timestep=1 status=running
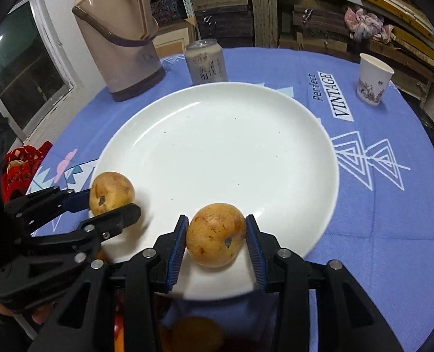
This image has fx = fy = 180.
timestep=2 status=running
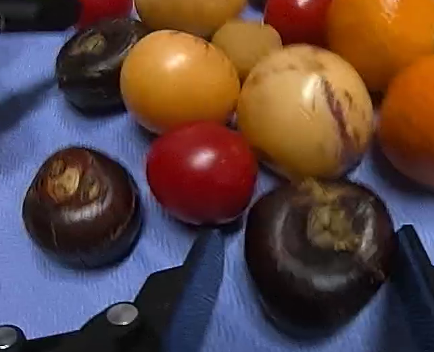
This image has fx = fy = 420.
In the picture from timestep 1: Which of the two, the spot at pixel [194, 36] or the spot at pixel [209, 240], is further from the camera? the spot at pixel [194, 36]
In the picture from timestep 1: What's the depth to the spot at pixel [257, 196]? 15.9cm
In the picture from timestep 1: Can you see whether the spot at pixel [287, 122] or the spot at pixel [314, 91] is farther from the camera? the spot at pixel [314, 91]
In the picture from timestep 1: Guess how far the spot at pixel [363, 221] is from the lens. 12.4cm
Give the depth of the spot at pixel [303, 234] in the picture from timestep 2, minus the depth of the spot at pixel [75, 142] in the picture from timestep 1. -19.6cm
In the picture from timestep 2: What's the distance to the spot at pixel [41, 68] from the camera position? 18.3cm
